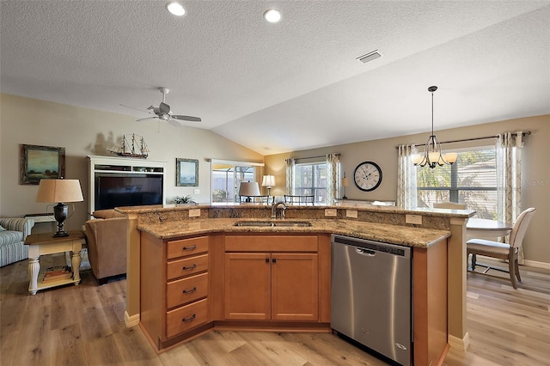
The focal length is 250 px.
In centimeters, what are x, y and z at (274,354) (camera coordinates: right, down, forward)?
(0, 130, 186)

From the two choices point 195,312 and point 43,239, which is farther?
point 43,239

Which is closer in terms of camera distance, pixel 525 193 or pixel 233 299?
pixel 233 299

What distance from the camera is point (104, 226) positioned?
3129 mm

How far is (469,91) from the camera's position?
3549 mm

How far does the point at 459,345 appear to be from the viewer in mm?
1886

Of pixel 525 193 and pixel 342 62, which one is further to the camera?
pixel 525 193

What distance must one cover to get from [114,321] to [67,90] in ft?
13.7

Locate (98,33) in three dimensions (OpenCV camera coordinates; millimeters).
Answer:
(-1874, -1591, 2609)

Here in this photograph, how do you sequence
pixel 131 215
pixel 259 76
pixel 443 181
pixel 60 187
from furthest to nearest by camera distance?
pixel 443 181 > pixel 259 76 > pixel 60 187 > pixel 131 215

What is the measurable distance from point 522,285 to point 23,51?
6.88m

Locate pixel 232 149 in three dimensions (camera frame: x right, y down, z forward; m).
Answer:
(-1.35, -1.05, 7.80)

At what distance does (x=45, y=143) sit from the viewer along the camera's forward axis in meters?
4.91

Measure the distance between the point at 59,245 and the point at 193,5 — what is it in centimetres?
316

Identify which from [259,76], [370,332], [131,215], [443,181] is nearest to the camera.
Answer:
[370,332]

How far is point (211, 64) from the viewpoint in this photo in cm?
327

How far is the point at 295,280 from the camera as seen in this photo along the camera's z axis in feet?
6.86

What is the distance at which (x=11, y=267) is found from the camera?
12.3ft

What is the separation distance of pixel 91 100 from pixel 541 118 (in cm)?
779

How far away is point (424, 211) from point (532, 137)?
3466mm

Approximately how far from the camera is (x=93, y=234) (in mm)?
3080

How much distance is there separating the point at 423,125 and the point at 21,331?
6207 millimetres

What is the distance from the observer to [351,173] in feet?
20.4
